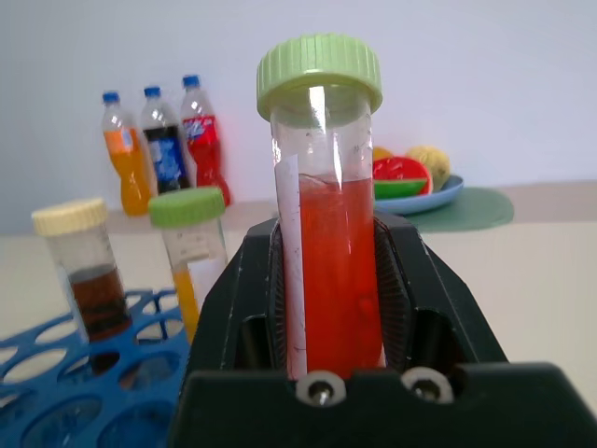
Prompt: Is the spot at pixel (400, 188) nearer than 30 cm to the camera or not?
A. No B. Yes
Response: A. No

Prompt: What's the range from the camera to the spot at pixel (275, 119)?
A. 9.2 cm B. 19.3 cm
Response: A. 9.2 cm

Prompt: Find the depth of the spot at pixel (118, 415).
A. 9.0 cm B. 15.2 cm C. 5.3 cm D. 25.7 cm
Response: B. 15.2 cm

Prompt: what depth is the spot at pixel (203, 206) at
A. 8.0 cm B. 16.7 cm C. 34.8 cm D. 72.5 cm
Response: B. 16.7 cm

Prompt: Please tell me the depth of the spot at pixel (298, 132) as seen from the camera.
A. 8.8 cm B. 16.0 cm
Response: A. 8.8 cm

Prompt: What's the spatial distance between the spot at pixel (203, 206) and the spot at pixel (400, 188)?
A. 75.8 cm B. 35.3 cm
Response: B. 35.3 cm

